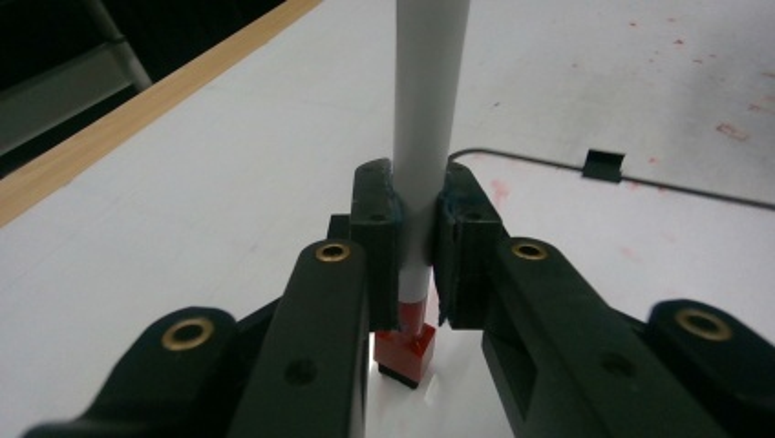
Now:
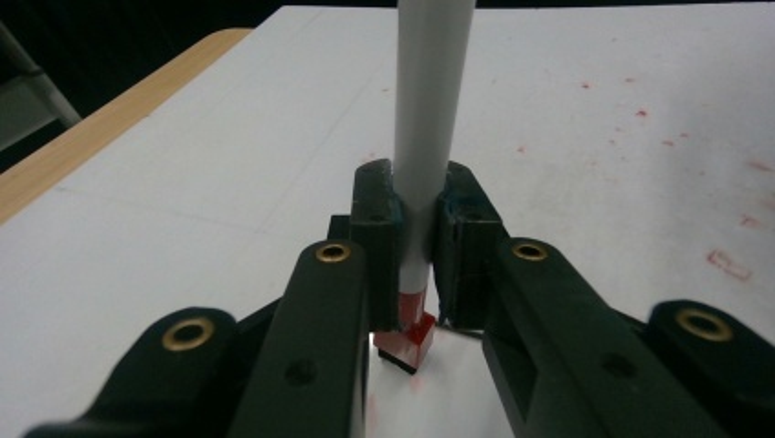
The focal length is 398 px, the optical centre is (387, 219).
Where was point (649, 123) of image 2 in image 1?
[684, 47]
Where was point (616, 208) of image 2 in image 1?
[650, 101]
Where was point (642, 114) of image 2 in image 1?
[679, 42]
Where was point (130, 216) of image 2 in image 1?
[270, 105]
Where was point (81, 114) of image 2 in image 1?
[151, 80]
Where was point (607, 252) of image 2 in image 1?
[640, 125]
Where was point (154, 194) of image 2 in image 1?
[285, 93]
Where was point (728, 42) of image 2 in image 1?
out of view
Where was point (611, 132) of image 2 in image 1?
[651, 54]
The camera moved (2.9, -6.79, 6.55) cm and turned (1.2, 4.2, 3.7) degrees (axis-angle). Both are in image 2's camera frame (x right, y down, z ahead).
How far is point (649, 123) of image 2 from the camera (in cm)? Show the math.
Match in image 1: (684, 47)
Lens distortion: small
Corrected for the turn = (684, 47) rotated by (-1.2, -4.2, -3.7) degrees = (628, 48)
Parallax in y = 48 - 123 = -75 px
Pixels from centre = 48 - 219 = -171 px
Depth = (focal length * move down - pixels from centre * move ahead) / parallax = (398 * (-6.79) - (-171) * 6.55) / (-75) = (-2702.42 - (-1120.05)) / (-75) = -1582.37 / (-75) = 21.1 cm
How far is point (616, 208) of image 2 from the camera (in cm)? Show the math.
Match in image 1: (650, 101)
Lens distortion: small
Corrected for the turn = (650, 101) rotated by (-1.2, -4.2, -3.7) degrees = (601, 100)
Parallax in y = 100 - 208 = -108 px
Pixels from centre = 100 - 219 = -119 px
Depth = (focal length * move down - pixels from centre * move ahead) / parallax = (398 * (-6.79) - (-119) * 6.55) / (-108) = (-2702.42 - (-779.45)) / (-108) = -1922.97 / (-108) = 17.8 cm
